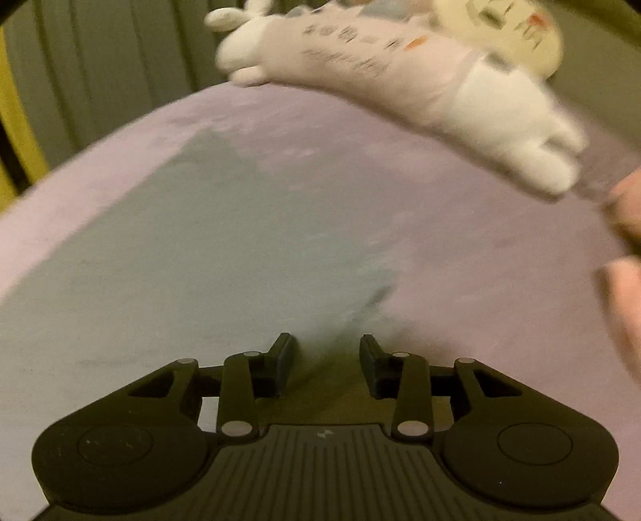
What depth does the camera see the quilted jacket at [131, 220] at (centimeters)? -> Not in frame
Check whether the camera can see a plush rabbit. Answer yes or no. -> Yes
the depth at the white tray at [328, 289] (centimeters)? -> Not found
